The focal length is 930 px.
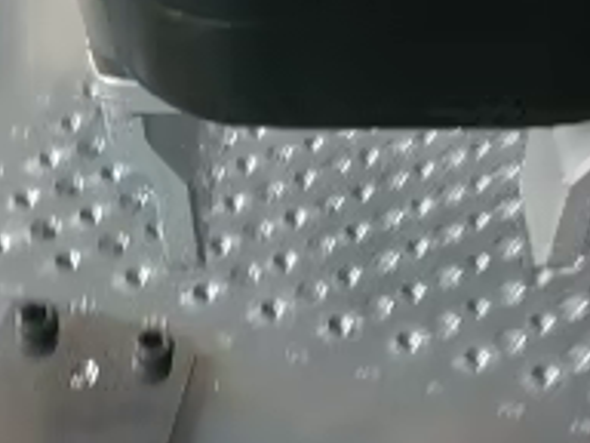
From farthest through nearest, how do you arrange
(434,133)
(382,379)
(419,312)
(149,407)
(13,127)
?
1. (434,133)
2. (13,127)
3. (419,312)
4. (382,379)
5. (149,407)

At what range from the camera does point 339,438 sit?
0.784 ft

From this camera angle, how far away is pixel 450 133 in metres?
0.344

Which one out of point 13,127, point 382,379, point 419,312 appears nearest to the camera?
point 382,379

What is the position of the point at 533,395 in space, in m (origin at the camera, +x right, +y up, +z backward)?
(0.066, -0.048, -0.260)

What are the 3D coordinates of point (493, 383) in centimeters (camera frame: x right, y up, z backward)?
(5.5, -4.5, -26.1)

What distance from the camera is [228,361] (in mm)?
250

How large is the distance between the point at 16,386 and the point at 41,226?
6.0 centimetres

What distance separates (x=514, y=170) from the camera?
1.095 ft

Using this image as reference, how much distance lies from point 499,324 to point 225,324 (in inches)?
3.23

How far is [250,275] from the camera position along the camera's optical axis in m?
0.274

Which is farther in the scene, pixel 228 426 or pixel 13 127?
pixel 13 127

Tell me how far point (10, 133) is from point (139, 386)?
11.0 centimetres

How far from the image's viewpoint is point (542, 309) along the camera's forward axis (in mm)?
286

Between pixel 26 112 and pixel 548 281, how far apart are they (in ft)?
0.586

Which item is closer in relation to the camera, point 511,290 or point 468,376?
point 468,376

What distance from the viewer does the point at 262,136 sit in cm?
32.3

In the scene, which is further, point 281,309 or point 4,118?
point 4,118

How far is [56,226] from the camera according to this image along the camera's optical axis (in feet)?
0.902

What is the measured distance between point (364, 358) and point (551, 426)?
0.175 ft

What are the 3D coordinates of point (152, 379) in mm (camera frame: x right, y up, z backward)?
(-36, -40, -237)

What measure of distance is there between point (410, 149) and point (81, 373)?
0.151 m

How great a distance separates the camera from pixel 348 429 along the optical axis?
0.793 ft
